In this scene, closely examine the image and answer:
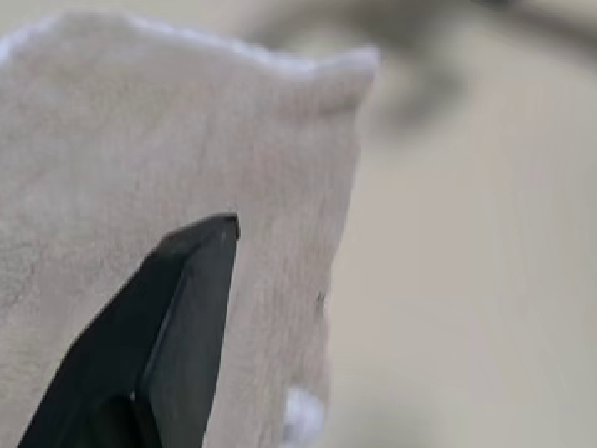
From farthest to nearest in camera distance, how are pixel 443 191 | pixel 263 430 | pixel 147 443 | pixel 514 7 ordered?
pixel 514 7 → pixel 443 191 → pixel 263 430 → pixel 147 443

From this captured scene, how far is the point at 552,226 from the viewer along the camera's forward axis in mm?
276

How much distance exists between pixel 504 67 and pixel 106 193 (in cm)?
23.5

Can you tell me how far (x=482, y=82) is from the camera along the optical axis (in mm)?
346

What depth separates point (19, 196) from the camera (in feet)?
0.76

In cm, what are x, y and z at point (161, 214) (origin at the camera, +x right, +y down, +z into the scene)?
(-4.8, -0.4, 23.8)

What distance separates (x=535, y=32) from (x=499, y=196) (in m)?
0.17

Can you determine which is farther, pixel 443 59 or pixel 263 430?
pixel 443 59

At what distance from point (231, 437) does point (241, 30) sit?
219mm

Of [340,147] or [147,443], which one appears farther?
[340,147]

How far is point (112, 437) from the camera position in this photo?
3.12 inches

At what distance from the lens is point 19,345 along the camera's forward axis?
0.647 ft

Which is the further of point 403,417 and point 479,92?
point 479,92

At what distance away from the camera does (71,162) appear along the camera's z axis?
244 millimetres

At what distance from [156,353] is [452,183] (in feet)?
0.73

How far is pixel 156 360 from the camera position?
0.275 feet

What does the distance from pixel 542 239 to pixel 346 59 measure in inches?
5.54

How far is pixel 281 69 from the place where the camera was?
1.060 ft

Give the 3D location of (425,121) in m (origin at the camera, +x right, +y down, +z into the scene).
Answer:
(0.062, -0.050, 0.315)

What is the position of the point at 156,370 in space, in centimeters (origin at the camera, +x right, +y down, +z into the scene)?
(-1.7, 1.8, 8.3)

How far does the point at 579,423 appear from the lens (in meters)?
0.21

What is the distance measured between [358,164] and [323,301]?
76 mm

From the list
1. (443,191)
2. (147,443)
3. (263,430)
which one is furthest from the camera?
(443,191)
